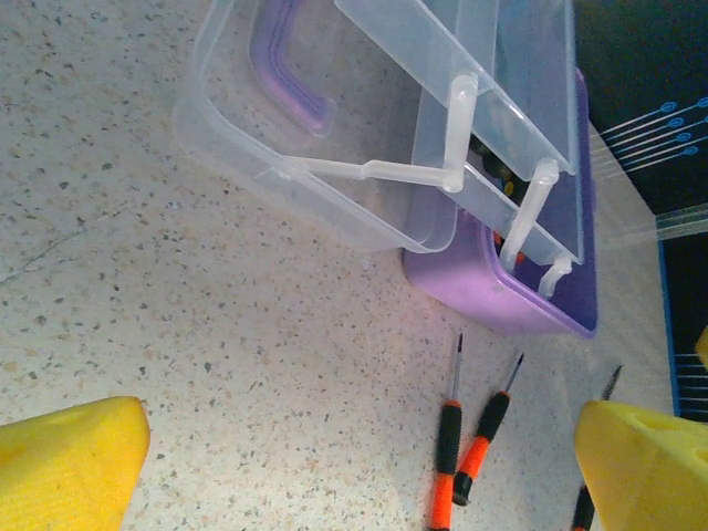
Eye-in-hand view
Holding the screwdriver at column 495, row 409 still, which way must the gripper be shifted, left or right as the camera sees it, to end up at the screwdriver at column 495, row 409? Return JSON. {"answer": "right"}
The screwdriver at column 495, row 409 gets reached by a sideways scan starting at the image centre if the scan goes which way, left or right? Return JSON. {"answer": "right"}
